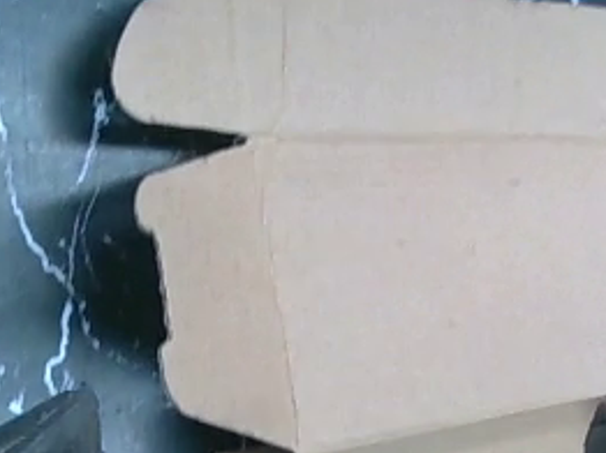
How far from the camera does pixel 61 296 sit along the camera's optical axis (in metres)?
0.264

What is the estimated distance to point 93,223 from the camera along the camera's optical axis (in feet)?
0.881

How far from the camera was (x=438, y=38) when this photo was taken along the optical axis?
0.296m

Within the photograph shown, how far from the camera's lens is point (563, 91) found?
32.5cm

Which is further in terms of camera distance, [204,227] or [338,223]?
[338,223]

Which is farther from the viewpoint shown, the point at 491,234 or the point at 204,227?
the point at 491,234

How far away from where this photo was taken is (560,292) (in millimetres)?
307

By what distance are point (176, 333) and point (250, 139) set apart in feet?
0.226

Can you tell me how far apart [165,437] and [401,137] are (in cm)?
11.9

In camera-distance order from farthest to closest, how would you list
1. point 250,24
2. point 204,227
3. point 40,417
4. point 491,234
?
1. point 491,234
2. point 250,24
3. point 204,227
4. point 40,417

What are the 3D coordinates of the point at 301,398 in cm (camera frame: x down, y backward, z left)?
(4.8, -24.9, 0.0)

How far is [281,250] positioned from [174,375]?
5.6 cm

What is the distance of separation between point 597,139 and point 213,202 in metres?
0.160

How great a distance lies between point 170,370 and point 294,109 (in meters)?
0.092

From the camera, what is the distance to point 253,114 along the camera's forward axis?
0.857 feet

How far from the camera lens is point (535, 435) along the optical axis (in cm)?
35.9

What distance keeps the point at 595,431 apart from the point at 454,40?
188 mm

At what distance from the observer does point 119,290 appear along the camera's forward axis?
27.2 cm

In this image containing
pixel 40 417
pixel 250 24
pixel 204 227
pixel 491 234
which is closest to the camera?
pixel 40 417

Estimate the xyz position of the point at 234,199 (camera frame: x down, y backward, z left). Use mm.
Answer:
(-7, -252, 18)

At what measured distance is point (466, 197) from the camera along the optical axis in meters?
0.294

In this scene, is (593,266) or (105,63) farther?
(593,266)

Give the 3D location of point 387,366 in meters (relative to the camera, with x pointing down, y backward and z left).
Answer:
(0.041, -0.266, -0.025)
